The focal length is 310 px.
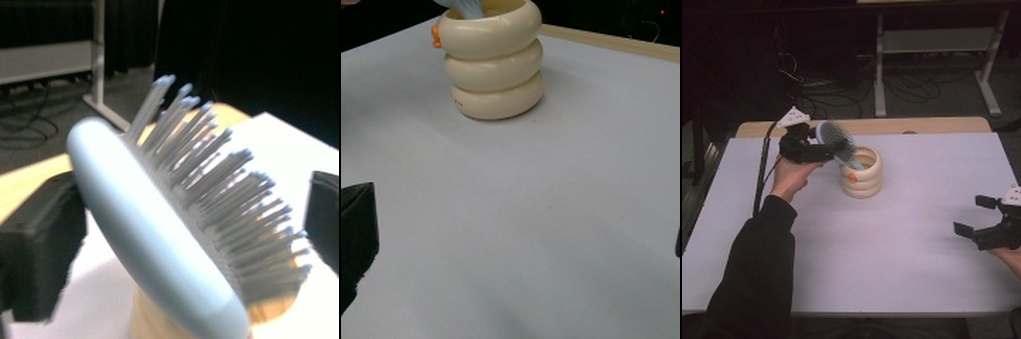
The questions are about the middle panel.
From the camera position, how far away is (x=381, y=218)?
0.779 ft

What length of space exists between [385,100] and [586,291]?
1.103 feet

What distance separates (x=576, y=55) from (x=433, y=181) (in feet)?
0.919

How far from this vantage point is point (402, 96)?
394 millimetres

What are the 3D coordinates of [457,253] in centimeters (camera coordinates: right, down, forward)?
(-3.6, 5.7, 20.5)

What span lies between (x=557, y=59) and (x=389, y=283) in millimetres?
346

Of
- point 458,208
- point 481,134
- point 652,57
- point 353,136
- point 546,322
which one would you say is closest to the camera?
point 546,322

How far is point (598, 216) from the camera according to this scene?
0.215 metres

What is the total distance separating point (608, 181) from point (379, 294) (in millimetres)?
179

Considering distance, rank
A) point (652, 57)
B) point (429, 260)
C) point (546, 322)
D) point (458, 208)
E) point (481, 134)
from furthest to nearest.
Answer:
point (652, 57) > point (481, 134) > point (458, 208) > point (429, 260) > point (546, 322)

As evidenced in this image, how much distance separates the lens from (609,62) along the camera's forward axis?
39.5 centimetres

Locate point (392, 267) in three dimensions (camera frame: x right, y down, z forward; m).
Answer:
(-0.080, 0.066, 0.203)

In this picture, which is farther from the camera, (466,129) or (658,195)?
(466,129)

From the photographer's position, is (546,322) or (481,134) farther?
(481,134)

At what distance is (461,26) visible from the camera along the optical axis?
0.867 feet

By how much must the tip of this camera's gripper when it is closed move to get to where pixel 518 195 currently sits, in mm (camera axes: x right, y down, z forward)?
(2, 14, 126)

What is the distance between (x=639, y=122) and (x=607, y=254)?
152mm

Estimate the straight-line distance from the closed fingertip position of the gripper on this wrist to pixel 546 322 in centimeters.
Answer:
9.4

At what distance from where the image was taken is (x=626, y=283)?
0.178 m

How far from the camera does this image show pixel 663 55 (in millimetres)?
399

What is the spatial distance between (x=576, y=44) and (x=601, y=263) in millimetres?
359

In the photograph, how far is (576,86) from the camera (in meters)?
0.358

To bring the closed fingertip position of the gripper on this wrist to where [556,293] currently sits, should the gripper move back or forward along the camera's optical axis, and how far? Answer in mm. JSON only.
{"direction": "forward", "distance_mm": 65}

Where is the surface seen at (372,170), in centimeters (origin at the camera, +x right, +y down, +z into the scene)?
(-13.1, 0.1, 28.5)

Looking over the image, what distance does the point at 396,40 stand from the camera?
1.903 ft

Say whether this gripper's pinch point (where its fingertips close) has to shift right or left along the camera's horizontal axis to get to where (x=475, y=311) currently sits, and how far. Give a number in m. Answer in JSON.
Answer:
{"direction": "left", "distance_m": 0.023}

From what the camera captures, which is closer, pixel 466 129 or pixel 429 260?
pixel 429 260
